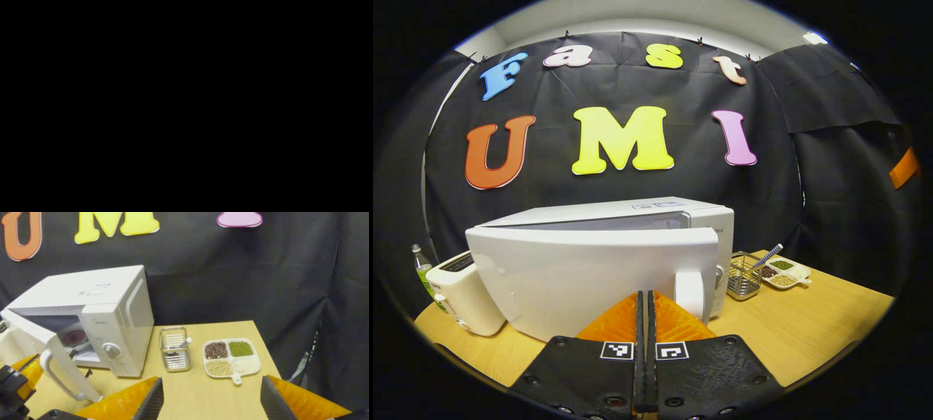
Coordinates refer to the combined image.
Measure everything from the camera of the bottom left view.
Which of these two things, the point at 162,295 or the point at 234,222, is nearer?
the point at 234,222

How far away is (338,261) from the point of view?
0.627 meters

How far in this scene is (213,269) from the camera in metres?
0.758

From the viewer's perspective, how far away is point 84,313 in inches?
15.64

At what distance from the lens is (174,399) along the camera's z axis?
45.6 centimetres

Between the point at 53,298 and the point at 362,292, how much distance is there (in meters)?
1.064

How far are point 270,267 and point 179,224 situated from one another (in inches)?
16.52

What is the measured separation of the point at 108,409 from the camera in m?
0.098

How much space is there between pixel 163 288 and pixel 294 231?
2.022ft

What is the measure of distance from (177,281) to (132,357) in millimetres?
429

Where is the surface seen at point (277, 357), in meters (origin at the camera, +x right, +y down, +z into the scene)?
(0.508, 0.268, 0.991)

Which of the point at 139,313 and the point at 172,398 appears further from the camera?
the point at 139,313

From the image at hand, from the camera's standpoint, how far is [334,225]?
568 millimetres

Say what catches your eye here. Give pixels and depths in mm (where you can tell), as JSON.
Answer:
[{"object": "wire basket", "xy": [174, 349]}, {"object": "microwave", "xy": [117, 318], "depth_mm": 412}, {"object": "open door", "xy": [56, 367]}]

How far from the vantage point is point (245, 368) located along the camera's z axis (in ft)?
1.656

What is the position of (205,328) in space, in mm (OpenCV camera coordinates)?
(79, 55, 728)

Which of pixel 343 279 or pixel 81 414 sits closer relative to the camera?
pixel 81 414

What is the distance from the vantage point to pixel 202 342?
65.1 centimetres
